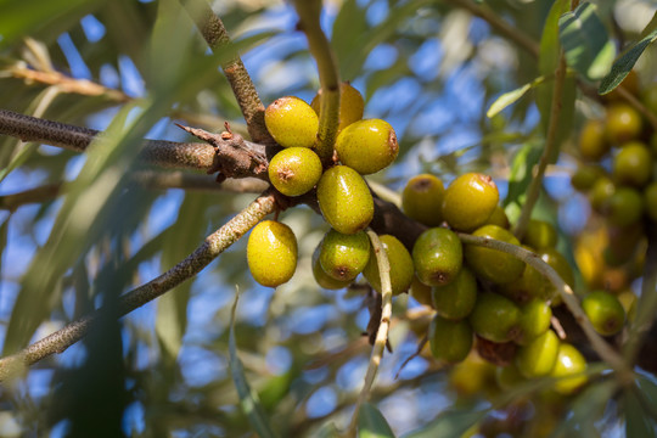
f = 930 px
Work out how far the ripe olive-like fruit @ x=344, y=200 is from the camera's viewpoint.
Approx. 11.2 cm

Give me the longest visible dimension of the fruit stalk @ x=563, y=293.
Approx. 2.7 cm

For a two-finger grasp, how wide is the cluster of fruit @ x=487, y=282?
Approx. 2.2 cm

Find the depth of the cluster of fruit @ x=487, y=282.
Approx. 13.4 cm

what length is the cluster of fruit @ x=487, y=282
Approx. 3.7 cm

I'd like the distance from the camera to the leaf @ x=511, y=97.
Approx. 12.6 cm

